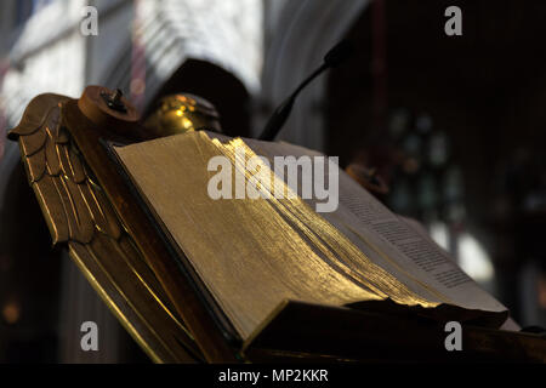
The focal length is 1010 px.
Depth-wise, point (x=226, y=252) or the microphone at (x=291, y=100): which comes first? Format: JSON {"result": "point (x=226, y=252)"}
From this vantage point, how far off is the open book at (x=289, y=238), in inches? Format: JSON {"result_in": 44.5}
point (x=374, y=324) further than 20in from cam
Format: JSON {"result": true}
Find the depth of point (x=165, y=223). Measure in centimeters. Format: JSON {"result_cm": 114.8}
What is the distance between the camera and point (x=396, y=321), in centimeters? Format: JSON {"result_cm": 105.2}
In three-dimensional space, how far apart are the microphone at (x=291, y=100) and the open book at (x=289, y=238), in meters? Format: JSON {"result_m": 0.398}
